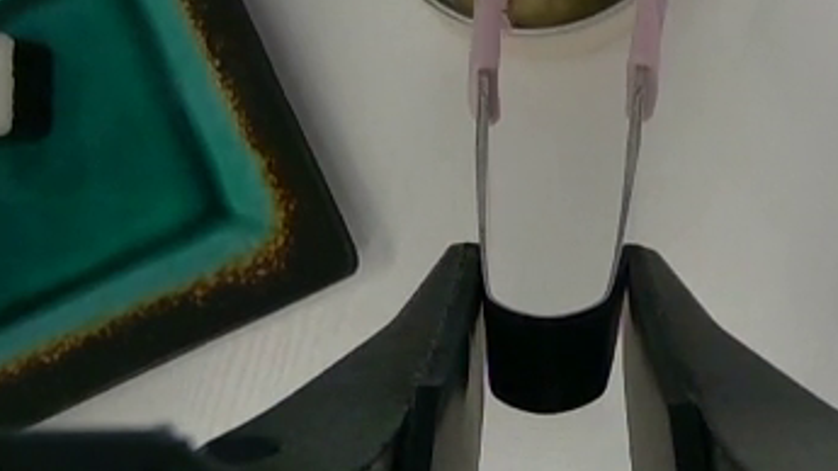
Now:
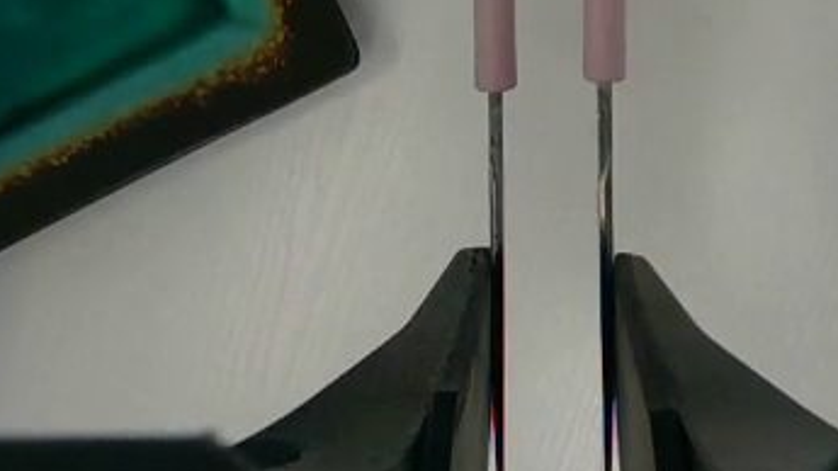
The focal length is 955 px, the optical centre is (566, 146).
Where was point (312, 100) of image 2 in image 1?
[306, 300]
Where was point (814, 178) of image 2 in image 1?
hidden
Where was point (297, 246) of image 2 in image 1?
hidden
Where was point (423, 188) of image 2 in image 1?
hidden
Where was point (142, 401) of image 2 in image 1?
out of view
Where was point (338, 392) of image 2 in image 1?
on the gripper
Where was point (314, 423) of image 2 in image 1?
on the gripper
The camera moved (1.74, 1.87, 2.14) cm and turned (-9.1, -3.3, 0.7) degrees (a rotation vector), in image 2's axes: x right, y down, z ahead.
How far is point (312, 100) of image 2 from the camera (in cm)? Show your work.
Match in image 1: (306, 300)
Lens distortion: small
With the camera's turn undone = (306, 300) rotated by (9.1, 3.3, -0.7) degrees = (368, 149)
Shift in x = 368 − 312 = 56 px
Pixels from centre = 368 − 566 = -198 px
Depth = (focal length × move right − pixels from centre × move ahead) ÷ shift = (955 × 1.74 − (-198) × 2.14) ÷ 56 = (1661.7 − (-423.72)) ÷ 56 = 2085.42 ÷ 56 = 37.2 cm
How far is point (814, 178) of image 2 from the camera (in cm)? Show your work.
Match in image 1: hidden, so can't triangulate
Depth ≈ 35.2 cm
